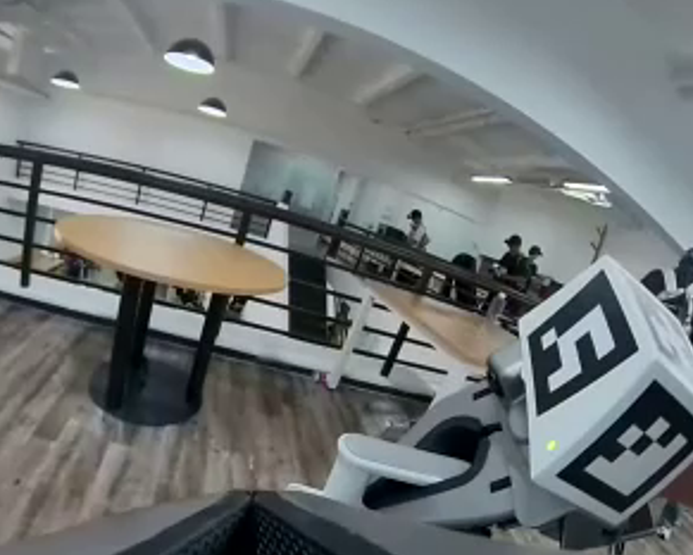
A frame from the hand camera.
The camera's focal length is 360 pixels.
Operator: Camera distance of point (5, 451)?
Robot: 77.7 cm
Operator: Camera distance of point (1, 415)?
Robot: 89.0 cm
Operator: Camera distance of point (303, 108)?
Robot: 661.0 cm
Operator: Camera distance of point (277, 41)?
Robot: 522.1 cm
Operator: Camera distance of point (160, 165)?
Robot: 621.7 cm
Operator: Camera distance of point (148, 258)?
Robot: 107.3 cm
